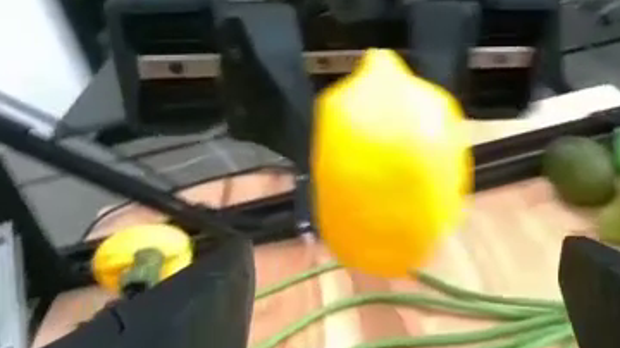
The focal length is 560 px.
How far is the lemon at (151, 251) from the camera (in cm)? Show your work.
True span ≈ 10.8 cm
Edge pixels: (91, 269), (190, 240)
Span in the image = sqrt((190 - 91)^2 + (269 - 240)^2) = 103 px
Distance = focal length * true span / span in the image = 560 * 10.8 / 103 = 58.7 cm
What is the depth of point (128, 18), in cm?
21.1
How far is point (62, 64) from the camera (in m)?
3.31
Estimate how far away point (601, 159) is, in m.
0.57
